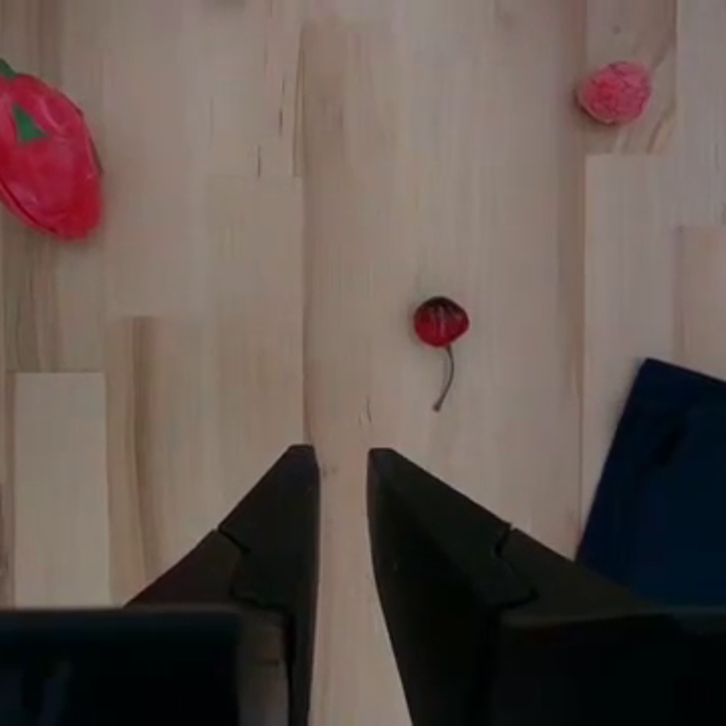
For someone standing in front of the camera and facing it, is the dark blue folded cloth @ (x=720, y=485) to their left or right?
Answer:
left
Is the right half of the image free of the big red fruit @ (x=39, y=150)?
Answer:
yes
